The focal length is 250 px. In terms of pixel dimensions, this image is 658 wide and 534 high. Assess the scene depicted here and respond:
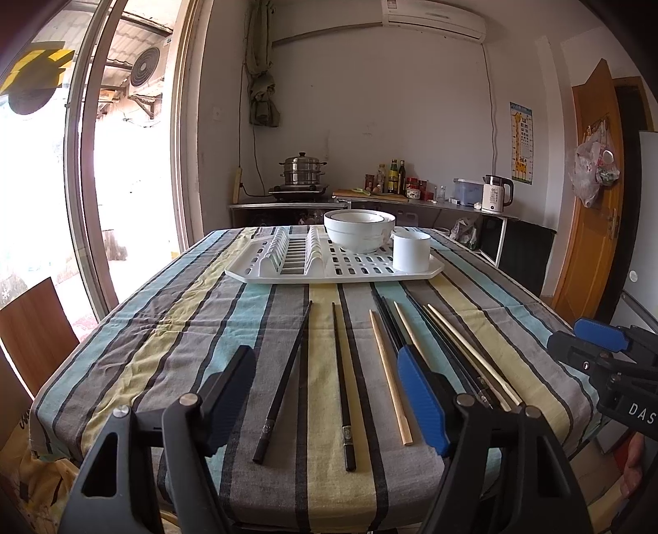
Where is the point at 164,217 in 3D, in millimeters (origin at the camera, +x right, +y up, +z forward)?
(-924, 378, 1213)

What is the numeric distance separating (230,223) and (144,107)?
70.53 inches

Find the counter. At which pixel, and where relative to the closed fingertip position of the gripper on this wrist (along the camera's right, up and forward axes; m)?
(144,329), offset (-0.242, -0.028, 0.142)

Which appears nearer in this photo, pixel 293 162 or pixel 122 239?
pixel 293 162

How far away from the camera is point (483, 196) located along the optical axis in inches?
51.05

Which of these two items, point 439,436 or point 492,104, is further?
point 492,104

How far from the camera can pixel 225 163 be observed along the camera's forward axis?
1.326m

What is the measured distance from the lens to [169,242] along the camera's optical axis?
1281 mm

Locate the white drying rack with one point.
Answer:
(337,273)

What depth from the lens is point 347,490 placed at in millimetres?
122

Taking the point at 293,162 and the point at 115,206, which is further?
the point at 115,206

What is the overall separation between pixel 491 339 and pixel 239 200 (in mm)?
1606

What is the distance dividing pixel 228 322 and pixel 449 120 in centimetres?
198.2

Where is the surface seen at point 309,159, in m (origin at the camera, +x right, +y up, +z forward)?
(-0.098, 0.778, 1.460)

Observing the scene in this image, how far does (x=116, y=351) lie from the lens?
223 millimetres

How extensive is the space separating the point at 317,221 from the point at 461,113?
1.401 meters

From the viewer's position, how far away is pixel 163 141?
3.351 ft

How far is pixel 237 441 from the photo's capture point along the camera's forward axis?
0.502 ft

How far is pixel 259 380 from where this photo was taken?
0.217 m
